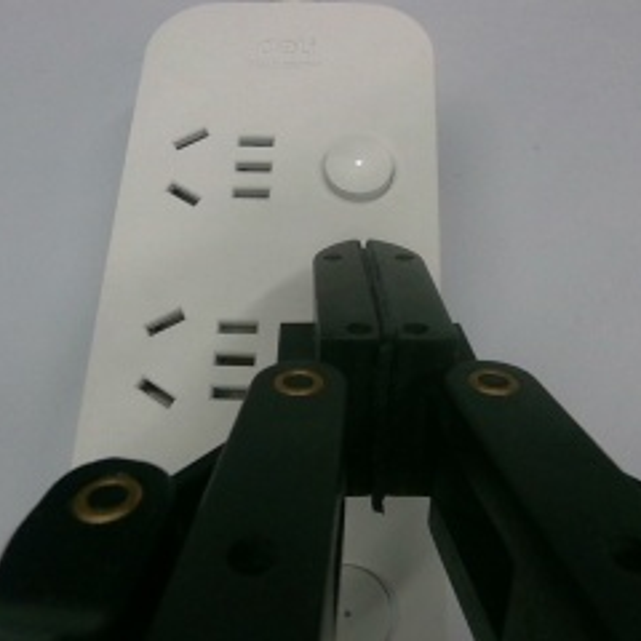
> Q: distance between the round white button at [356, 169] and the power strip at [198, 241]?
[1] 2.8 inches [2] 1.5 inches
2
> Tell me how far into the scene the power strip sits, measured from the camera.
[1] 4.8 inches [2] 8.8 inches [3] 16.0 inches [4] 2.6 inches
1
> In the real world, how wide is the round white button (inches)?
0.6 inches
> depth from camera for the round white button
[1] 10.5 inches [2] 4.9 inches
2
